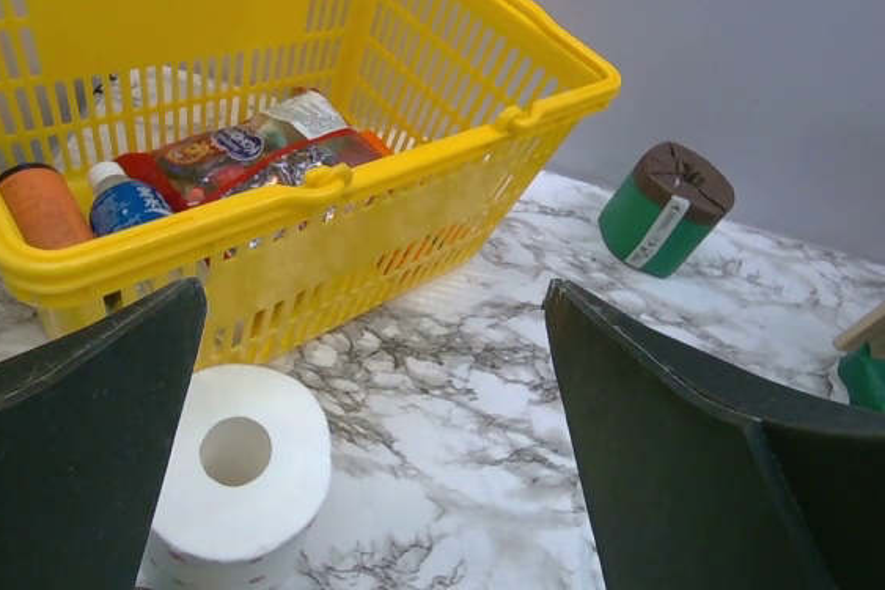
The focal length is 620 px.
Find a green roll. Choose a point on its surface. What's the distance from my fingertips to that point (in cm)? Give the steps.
Where the fingertips would meet: at (372, 297), depth ≈ 14.9 cm
Green roll: at (672, 200), depth ≈ 64.2 cm
Ahead = object depth − fingertip depth = 64.2 − 14.9 = 49.3 cm
Right of the fingertips ≈ 29.3 cm
Down from the fingertips ≈ -3.9 cm
Total distance = √(ahead² + right² + down²) = √(49.3² + 29.3² + (-3.9)²) = 57.5 cm
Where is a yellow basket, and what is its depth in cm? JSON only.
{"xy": [22, 3], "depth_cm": 44.7}
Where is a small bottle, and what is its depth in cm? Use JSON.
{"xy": [128, 203], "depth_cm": 49.2}
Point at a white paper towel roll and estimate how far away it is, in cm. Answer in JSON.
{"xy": [249, 468], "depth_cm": 34.2}
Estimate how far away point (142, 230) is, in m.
0.260
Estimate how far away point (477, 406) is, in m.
0.525
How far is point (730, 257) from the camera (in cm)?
77.9
